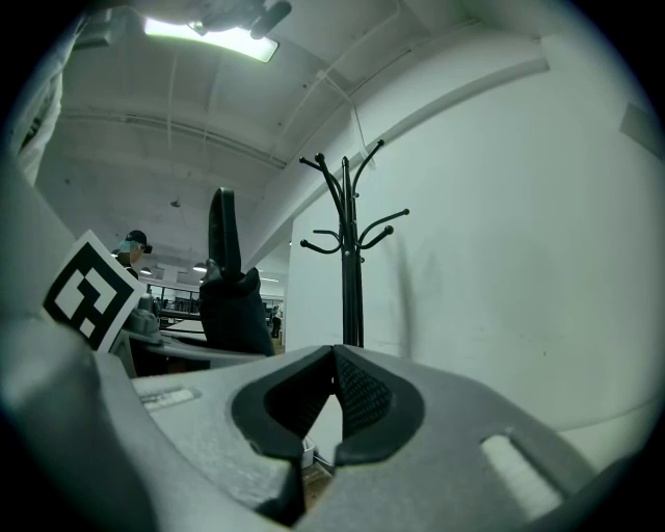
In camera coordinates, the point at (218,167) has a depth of 232.6 cm.
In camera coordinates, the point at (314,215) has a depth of 135.5 cm.
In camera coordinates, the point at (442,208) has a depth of 54.2 cm.
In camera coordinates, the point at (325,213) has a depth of 120.4 cm.
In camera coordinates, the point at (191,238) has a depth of 443.3 cm.
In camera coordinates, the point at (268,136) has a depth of 184.8 cm.
